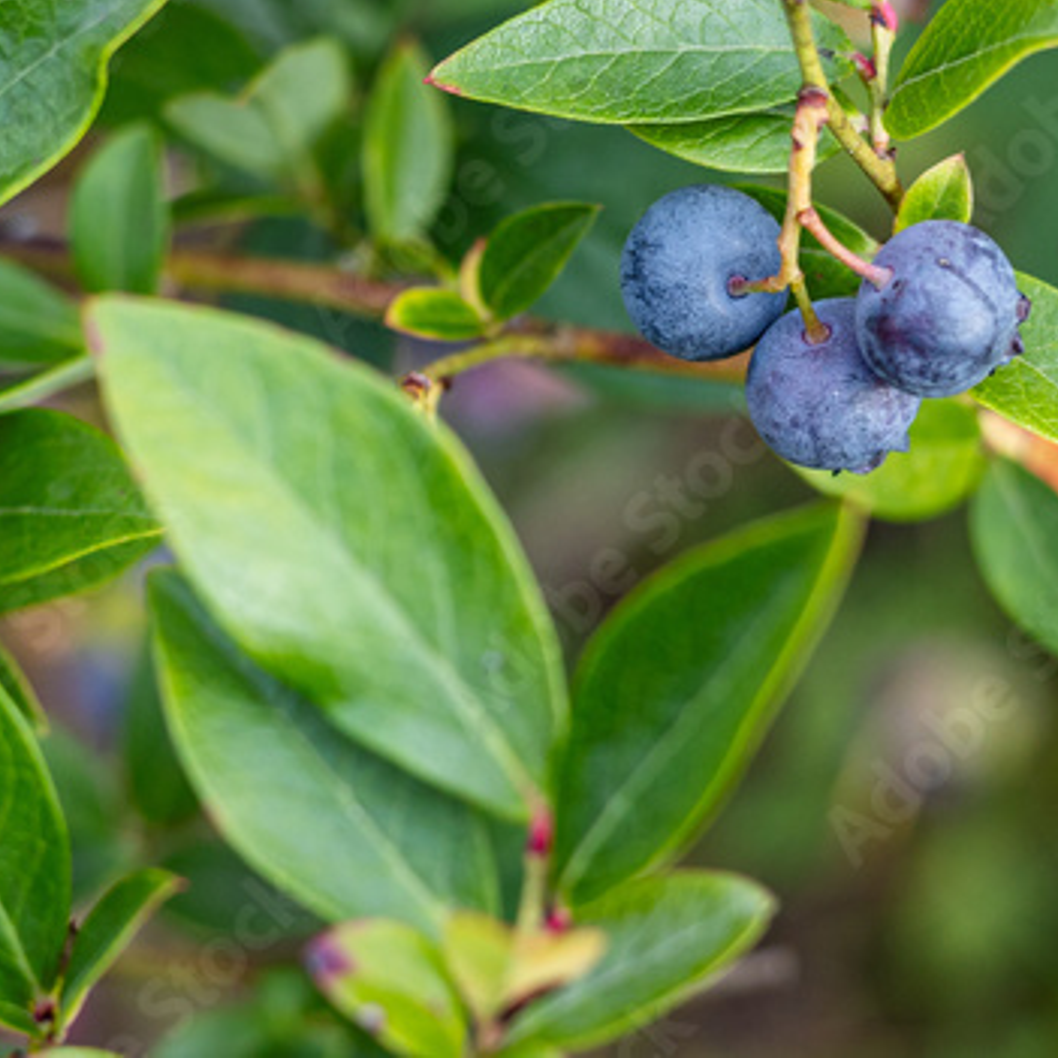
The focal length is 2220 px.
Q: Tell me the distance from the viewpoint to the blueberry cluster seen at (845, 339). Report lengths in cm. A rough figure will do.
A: Around 13 centimetres.
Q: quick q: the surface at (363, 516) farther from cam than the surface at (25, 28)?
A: nope
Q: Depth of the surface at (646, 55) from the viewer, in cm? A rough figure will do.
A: About 13 centimetres.
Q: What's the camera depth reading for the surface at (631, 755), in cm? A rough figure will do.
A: It's roughly 13 centimetres from the lens.
